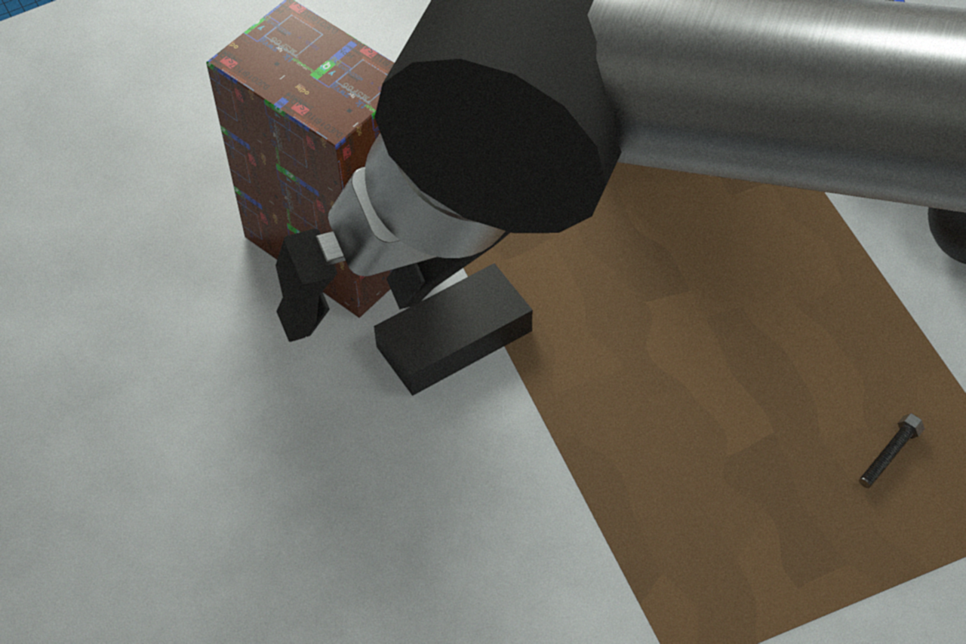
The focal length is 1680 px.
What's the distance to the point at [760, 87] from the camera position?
roughly 56.7 centimetres
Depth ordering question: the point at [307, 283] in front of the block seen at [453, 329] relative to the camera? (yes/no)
yes
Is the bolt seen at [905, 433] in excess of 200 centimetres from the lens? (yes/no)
no
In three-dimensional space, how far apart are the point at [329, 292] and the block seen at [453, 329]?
roughly 8.9 centimetres
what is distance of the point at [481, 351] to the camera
roughly 101.0 centimetres
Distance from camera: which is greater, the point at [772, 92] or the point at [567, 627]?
the point at [567, 627]
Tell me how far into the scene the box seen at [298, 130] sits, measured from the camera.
roughly 92.1 centimetres
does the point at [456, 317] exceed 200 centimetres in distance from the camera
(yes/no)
no
